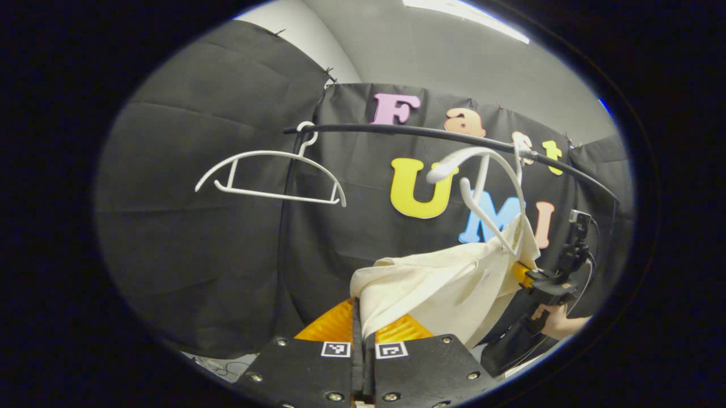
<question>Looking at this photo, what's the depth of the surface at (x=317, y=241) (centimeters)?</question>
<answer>85.9 centimetres</answer>
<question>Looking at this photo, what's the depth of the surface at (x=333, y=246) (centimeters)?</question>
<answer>85.5 centimetres</answer>
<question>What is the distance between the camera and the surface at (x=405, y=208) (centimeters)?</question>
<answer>78.9 centimetres</answer>
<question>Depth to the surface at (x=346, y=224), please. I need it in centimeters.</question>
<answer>84.2 centimetres</answer>
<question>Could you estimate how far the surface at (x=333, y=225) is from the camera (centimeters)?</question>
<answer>84.6 centimetres</answer>
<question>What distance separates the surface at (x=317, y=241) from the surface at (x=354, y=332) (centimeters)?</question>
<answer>81.0 centimetres</answer>
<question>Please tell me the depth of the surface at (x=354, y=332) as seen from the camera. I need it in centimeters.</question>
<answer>8.4 centimetres</answer>
